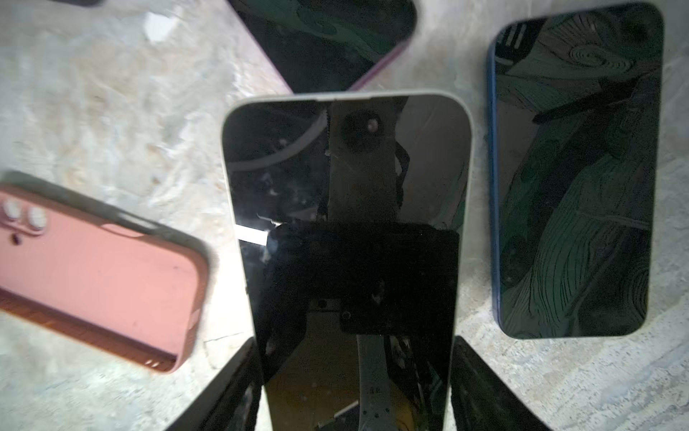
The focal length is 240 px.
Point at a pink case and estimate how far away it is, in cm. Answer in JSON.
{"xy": [108, 284], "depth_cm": 15.3}
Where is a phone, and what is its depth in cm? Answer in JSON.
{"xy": [575, 68], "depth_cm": 11.0}
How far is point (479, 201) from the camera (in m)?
0.129
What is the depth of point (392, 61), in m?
0.125
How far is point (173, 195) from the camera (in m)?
0.144
